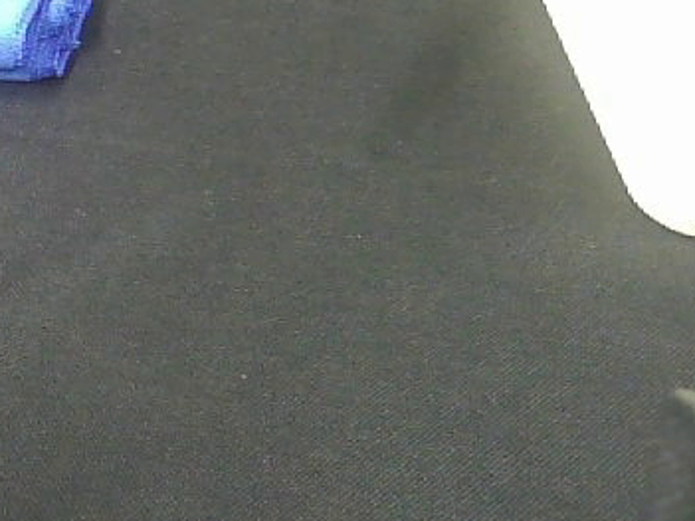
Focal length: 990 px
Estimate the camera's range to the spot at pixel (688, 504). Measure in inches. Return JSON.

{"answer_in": 4.5}

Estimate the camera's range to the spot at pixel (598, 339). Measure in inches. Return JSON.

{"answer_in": 17.3}

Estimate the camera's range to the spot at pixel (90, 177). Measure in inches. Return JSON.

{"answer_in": 18.5}

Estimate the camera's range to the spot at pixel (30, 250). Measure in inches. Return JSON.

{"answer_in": 17.4}

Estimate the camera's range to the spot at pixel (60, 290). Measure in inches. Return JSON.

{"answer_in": 16.9}

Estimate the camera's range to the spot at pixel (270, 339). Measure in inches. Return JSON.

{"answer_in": 16.7}

